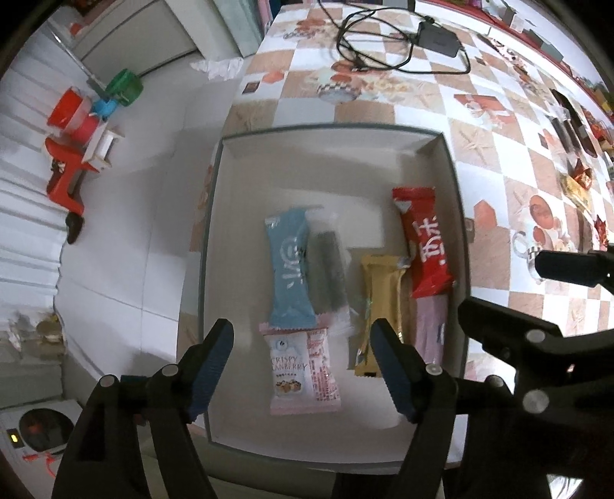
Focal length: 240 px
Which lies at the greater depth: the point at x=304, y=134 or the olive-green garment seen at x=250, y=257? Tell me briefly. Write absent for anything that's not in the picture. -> absent
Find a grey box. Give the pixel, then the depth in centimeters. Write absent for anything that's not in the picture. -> x=388, y=133, 18.2 cm
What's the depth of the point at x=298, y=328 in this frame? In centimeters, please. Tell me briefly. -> Depth: 18.1 cm.
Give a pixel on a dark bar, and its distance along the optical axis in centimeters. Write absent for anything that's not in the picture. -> x=326, y=269, 19.7 cm
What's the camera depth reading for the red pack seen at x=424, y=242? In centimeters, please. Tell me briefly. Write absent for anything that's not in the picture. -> Looks like 16.5 cm.
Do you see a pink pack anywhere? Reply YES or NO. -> YES
